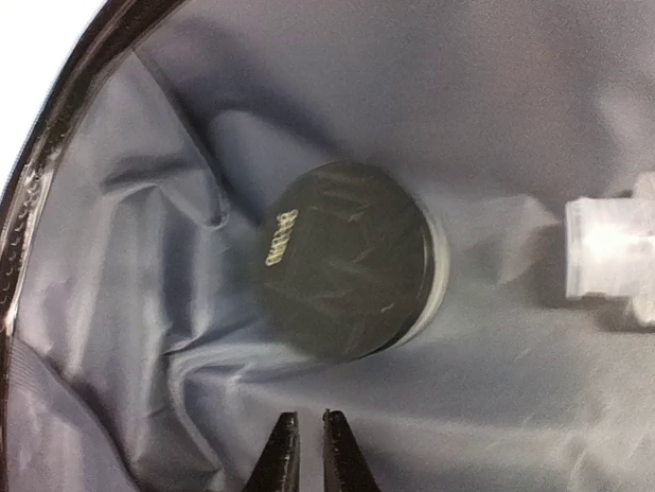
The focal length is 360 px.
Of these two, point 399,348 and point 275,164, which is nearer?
point 399,348

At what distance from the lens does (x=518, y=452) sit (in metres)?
0.072

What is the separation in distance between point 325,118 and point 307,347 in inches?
3.03

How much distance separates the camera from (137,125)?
13.2cm

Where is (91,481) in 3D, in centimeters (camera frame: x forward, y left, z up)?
(10.9, 10.1, -10.4)

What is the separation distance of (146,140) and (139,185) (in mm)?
22

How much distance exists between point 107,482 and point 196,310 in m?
0.086

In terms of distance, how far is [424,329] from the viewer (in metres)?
0.106

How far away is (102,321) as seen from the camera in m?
0.129

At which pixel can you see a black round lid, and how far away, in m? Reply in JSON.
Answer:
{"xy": [349, 273], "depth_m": 0.118}

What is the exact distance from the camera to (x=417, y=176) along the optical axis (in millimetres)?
114

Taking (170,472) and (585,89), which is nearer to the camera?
(585,89)

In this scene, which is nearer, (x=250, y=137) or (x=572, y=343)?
(x=572, y=343)

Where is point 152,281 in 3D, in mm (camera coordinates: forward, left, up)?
(137, 73, -15)

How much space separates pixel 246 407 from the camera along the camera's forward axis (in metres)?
0.113

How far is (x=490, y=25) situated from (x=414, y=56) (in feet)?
0.074

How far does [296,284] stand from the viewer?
0.127 metres

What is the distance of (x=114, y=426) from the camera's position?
4.46 inches
